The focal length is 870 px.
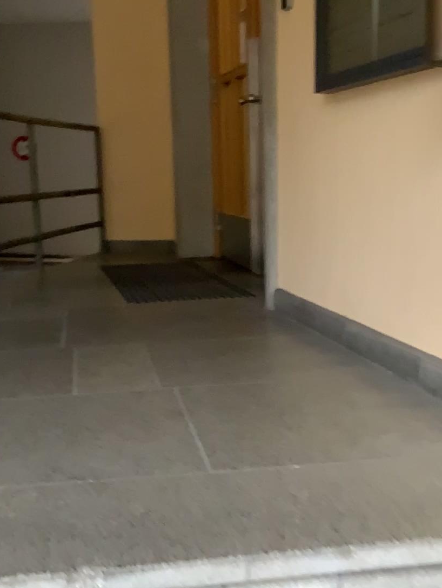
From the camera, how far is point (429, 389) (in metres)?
2.35

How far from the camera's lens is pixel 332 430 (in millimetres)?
2080

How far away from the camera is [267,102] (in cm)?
376

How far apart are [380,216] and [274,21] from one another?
1.30m

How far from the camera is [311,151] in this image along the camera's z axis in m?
3.52

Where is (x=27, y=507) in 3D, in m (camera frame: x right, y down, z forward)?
(-0.37, 0.41, 1.66)

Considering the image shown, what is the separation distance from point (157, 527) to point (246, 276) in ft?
11.4

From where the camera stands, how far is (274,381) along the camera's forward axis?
2572mm

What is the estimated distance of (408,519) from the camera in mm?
1538

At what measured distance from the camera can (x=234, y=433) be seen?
207 cm

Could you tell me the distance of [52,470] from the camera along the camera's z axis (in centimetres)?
186

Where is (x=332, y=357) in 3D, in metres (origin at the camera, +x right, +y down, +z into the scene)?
(0.37, 0.21, 2.91)

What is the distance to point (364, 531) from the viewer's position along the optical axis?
4.91 ft

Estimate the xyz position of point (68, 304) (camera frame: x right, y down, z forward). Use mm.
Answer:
(-701, 52, 4050)

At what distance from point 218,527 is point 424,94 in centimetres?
144
